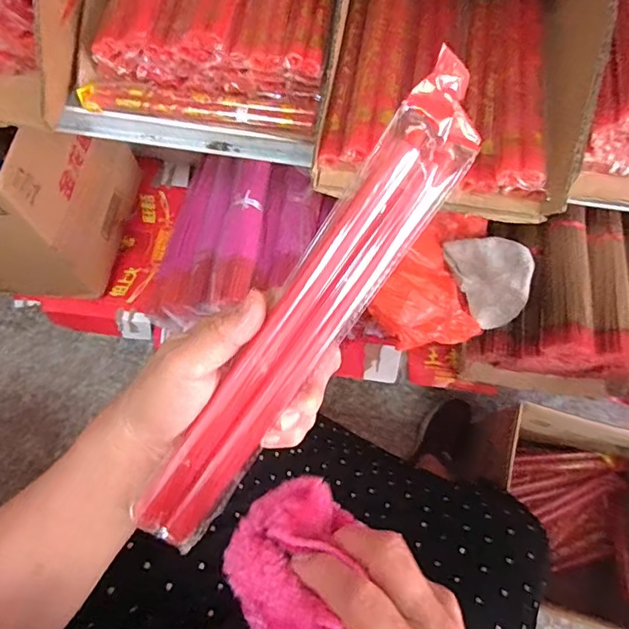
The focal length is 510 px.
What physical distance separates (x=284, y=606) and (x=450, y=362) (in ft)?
2.726

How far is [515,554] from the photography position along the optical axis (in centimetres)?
57.7

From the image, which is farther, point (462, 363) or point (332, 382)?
point (332, 382)

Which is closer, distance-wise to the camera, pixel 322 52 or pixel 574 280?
pixel 322 52

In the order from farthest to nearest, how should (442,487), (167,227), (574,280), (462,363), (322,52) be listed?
(167,227) → (462,363) → (574,280) → (442,487) → (322,52)

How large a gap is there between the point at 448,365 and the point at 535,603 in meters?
0.503

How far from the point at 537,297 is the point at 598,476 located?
41.9 cm

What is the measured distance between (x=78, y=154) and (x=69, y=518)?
2.704ft

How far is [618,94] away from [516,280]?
39.7 cm

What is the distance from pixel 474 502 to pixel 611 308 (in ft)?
1.544

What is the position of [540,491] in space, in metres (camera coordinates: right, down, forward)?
(0.444, 0.348, 0.994)

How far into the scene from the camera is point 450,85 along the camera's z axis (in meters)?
0.235

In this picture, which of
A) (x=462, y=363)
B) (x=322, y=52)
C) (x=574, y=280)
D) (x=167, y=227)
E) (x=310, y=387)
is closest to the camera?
(x=310, y=387)

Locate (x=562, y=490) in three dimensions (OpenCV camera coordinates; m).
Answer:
(0.491, 0.349, 1.002)

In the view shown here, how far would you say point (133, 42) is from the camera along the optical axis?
1.752ft

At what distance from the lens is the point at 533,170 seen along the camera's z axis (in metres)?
0.513

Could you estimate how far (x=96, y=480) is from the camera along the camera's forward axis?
0.905ft

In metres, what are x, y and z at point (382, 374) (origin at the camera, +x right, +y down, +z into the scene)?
(0.137, 0.120, 1.015)

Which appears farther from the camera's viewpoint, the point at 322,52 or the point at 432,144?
the point at 322,52

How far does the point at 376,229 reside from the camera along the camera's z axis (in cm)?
24.6

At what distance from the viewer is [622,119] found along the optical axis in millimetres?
493

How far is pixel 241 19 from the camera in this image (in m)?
0.538

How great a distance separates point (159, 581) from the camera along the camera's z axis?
45.3 cm
